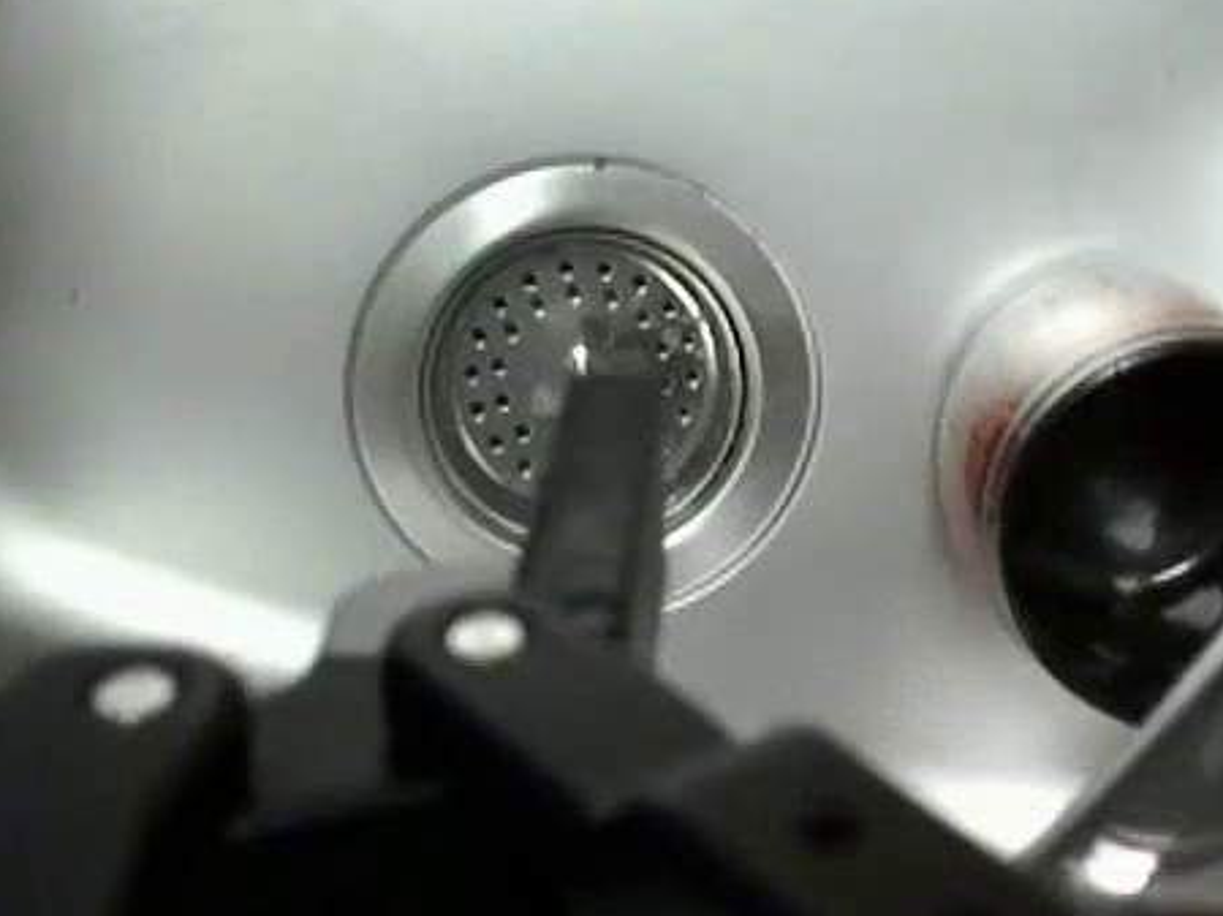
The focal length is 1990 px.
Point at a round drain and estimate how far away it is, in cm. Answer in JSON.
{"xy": [582, 262], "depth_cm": 52.1}
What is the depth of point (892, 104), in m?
0.525
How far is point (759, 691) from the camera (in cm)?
53.9
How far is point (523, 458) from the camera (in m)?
0.524
